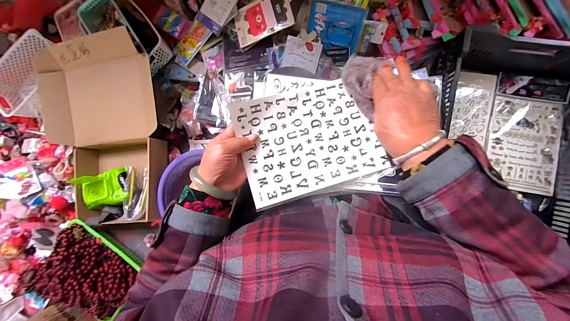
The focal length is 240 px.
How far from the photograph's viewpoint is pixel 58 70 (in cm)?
82.4

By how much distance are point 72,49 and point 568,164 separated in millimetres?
1540

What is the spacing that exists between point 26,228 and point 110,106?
57.7cm

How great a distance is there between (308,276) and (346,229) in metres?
0.075

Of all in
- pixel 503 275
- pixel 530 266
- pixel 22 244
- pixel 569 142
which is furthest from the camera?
pixel 22 244

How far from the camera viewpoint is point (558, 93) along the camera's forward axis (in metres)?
0.714

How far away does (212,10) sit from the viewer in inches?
30.57

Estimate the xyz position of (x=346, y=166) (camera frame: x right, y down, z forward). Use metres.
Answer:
(0.096, 0.010, 0.377)

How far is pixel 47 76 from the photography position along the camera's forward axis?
817 millimetres

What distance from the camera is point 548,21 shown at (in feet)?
2.185

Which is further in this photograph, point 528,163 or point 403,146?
point 528,163

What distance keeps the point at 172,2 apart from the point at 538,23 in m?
1.125

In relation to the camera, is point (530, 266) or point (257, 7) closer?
point (530, 266)

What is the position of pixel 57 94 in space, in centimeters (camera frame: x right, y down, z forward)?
(-80.1, -23.1, 84.9)

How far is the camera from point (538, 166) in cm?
70.6

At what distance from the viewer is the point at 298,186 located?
37.0cm

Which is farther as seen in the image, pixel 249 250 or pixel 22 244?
pixel 22 244

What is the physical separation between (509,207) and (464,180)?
0.049 meters

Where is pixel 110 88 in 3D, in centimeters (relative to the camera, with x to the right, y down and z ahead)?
(-58.4, -24.2, 80.6)

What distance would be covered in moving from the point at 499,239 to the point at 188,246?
360 millimetres

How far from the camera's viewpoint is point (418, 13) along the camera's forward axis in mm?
684

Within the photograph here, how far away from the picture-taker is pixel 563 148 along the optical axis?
697 mm

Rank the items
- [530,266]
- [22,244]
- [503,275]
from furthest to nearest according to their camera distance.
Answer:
[22,244]
[530,266]
[503,275]
